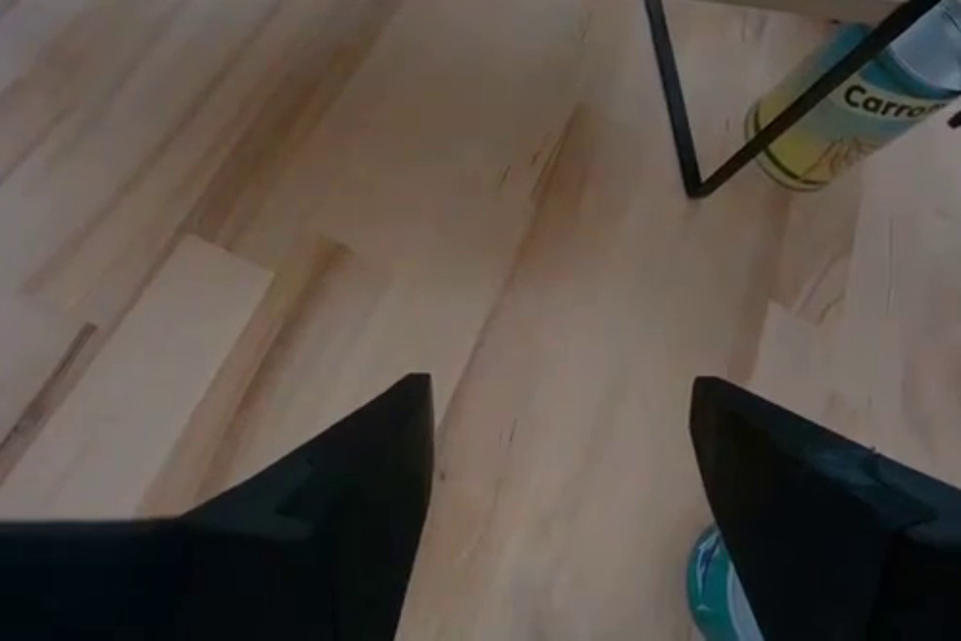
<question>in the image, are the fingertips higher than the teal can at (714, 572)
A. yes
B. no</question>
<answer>A</answer>
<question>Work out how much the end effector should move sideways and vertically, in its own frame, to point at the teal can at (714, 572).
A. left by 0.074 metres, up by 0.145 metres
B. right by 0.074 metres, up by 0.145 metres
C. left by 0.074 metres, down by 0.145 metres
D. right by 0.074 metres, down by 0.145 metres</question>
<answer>D</answer>
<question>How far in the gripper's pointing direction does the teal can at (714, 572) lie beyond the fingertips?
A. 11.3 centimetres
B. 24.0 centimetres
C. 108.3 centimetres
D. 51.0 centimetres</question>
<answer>A</answer>
